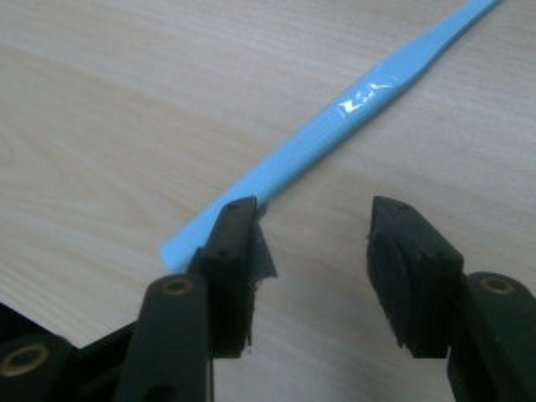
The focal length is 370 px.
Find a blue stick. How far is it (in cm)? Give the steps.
Location: (329, 126)
Edges: (317, 115), (339, 143)
Apparent span = √((339 − 317)² + (143 − 115)²) = 36 px
Actual span ≈ 1.2 cm
Distance from the camera = focal length × actual span ÷ apparent span = 370 × 1.2 ÷ 36 = 12.3 cm
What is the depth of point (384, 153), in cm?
12.7
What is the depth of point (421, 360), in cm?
12.8
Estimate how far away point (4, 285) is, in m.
0.173
